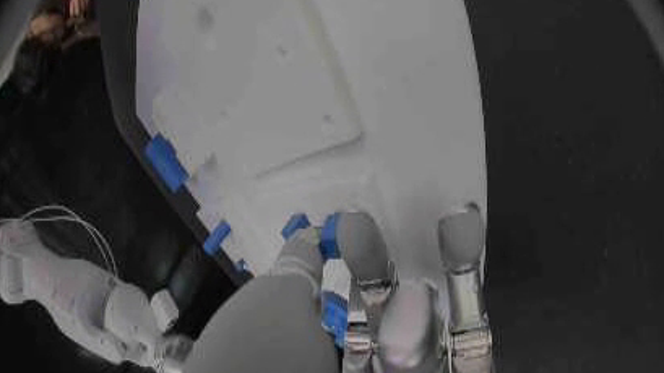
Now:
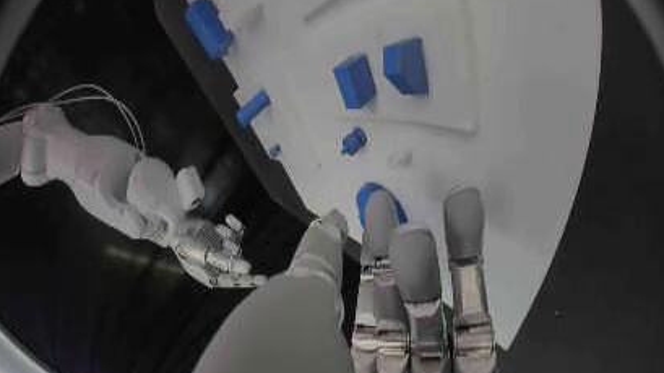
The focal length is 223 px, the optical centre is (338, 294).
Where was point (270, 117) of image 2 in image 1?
[234, 241]
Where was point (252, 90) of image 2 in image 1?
[215, 218]
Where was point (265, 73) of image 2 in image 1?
[224, 207]
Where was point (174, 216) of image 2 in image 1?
[152, 339]
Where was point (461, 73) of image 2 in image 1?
[384, 226]
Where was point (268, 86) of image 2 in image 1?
[229, 217]
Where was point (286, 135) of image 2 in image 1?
[250, 254]
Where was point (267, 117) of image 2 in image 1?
[231, 241]
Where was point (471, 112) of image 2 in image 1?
[397, 251]
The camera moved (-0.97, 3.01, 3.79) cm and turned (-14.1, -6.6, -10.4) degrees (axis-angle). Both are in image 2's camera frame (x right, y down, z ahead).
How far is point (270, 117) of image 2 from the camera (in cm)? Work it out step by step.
Same point in image 1: (234, 241)
Lens distortion: too large to triangulate
Depth ≈ 26.0 cm
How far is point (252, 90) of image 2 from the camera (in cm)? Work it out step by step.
Same point in image 1: (215, 218)
Lens distortion: too large to triangulate
Depth ≈ 23.9 cm
